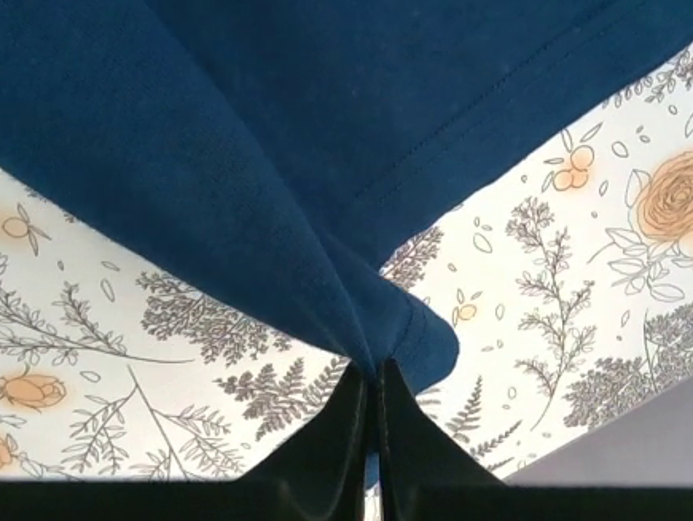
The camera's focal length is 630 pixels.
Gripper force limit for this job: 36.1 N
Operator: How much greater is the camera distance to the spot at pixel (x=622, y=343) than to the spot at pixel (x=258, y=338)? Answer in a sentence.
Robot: The difference in camera distance, the spot at pixel (x=622, y=343) minus the spot at pixel (x=258, y=338), is 44 mm.
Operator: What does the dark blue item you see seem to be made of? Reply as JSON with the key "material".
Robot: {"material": "fabric"}
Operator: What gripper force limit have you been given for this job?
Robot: The gripper force limit is 36.1 N.
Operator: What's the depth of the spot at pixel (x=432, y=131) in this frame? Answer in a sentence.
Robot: The spot at pixel (x=432, y=131) has a depth from the camera of 194 mm.
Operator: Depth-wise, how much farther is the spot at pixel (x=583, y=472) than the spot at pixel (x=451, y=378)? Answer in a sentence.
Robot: The extra depth of the spot at pixel (x=583, y=472) over the spot at pixel (x=451, y=378) is 72 mm.
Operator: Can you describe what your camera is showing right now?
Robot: Two dark gripper fingers are pinching a piece of dark blue cloth above a white surface printed with plants and orange flowers.
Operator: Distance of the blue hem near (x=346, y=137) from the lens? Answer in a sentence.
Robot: The camera depth at the blue hem near (x=346, y=137) is 190 mm.
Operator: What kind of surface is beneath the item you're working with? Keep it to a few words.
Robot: A white, floral-patterned covering
